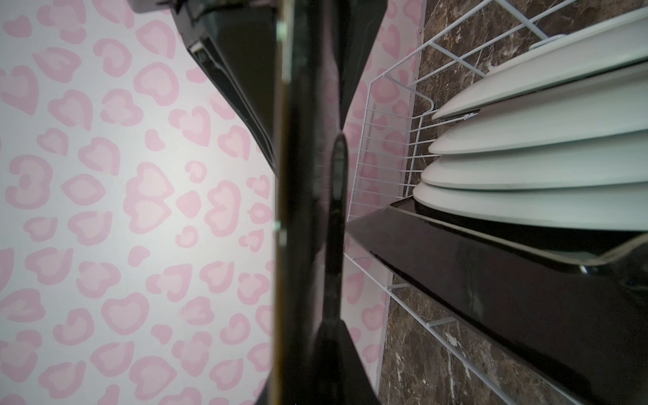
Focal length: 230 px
Please tell me the depth of the shiny dark square plate at [490, 279] as seen from the camera. Use centimeters.
About 10.1 cm.

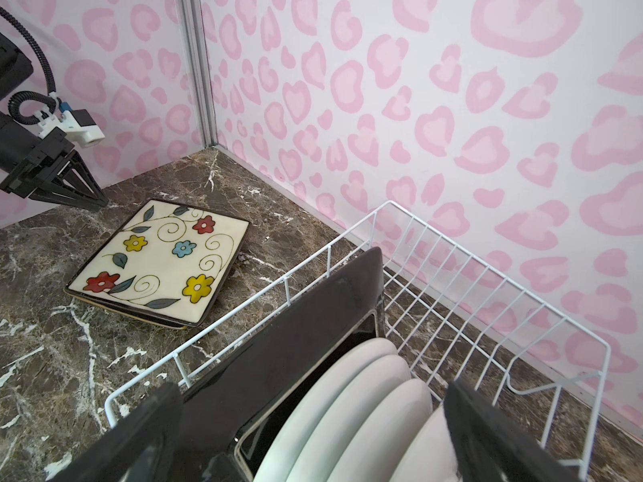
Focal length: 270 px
Please tell me the depth of the dark-backed square plate at [304, 334] as seen from the camera. Use centimeters.
About 19.0 cm.

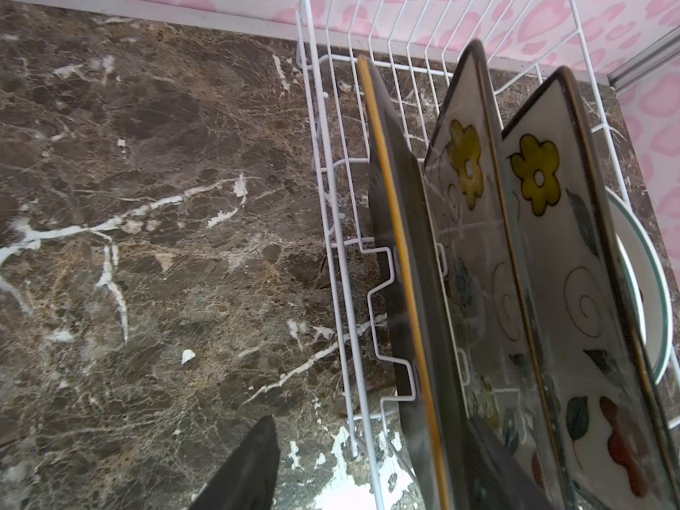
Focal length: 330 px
Please tell me the depth of the spot at [124, 205] as seen from the camera. Use centimeters.
About 28.0 cm.

